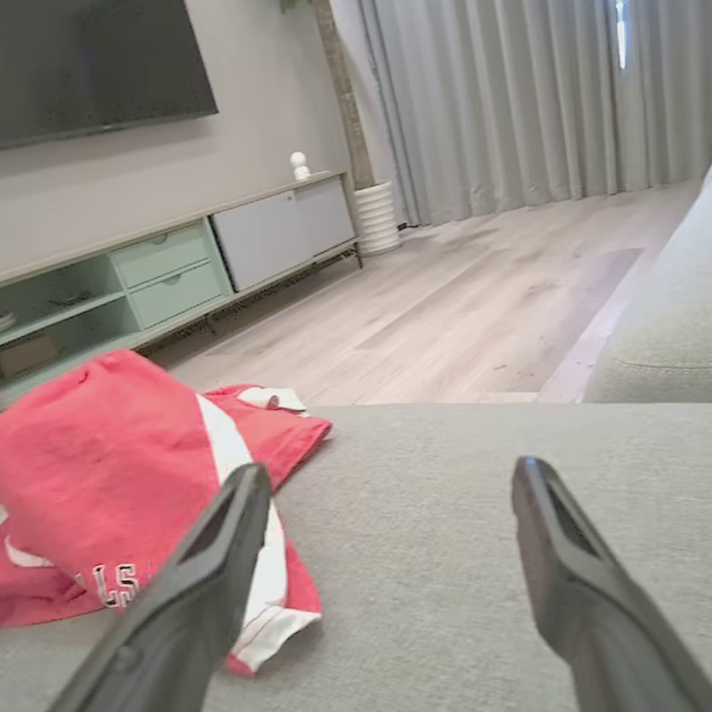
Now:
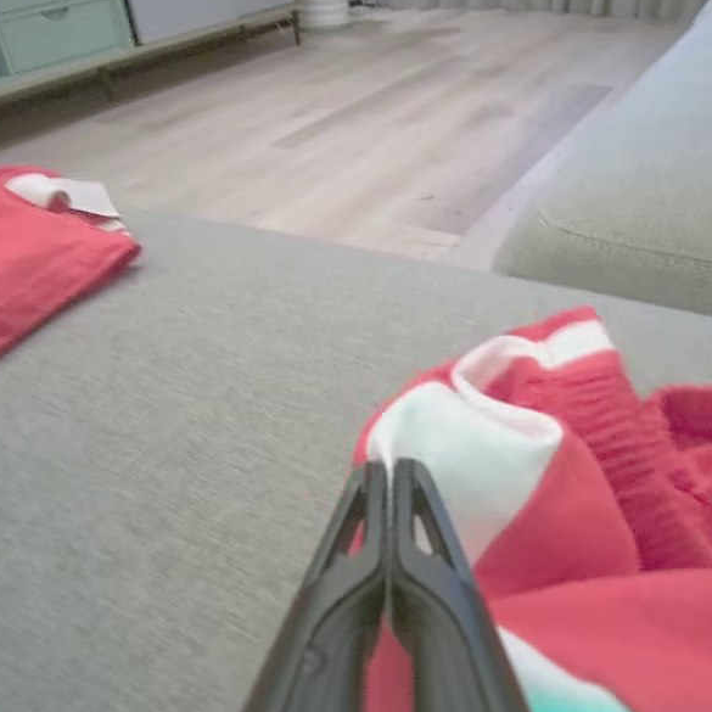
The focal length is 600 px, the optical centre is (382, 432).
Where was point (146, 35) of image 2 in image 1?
[242, 283]
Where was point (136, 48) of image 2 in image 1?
[235, 294]
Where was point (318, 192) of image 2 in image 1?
[403, 379]
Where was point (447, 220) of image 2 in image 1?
[522, 382]
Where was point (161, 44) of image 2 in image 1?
[254, 288]
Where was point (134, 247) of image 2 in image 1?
[328, 425]
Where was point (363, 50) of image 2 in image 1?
[416, 261]
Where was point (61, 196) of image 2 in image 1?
[273, 399]
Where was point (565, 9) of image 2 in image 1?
[583, 194]
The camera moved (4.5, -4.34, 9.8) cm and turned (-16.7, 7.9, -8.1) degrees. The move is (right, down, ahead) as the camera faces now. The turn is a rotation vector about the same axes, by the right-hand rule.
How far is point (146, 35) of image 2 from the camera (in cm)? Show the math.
In image 1: (242, 283)
Lens distortion: too large to triangulate
Depth ≈ 199.1 cm
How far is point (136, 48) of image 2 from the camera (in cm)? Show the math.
In image 1: (235, 294)
Lens distortion: too large to triangulate
Depth ≈ 200.0 cm
